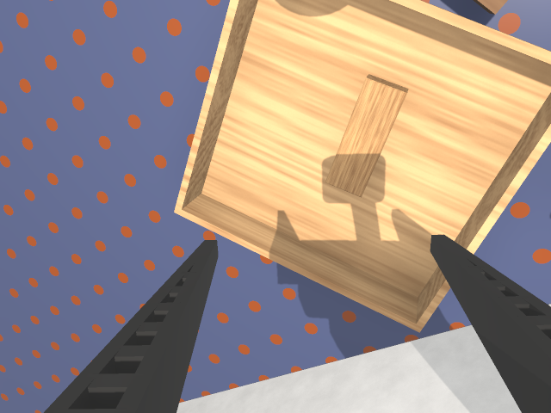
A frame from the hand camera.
Question: What's the distance from my viewpoint to the tray located at (422, 167), in inches?
Answer: 11.8

Question: What's the depth of pixel (192, 36) in this frame, in inches?
Answer: 12.4

Question: Who's farther from the camera here, pixel (405, 127) or pixel (105, 83)?
Answer: pixel (105, 83)

Question: Is the block located at (366, 134) or pixel (29, 214) the nearer one?
Answer: block located at (366, 134)

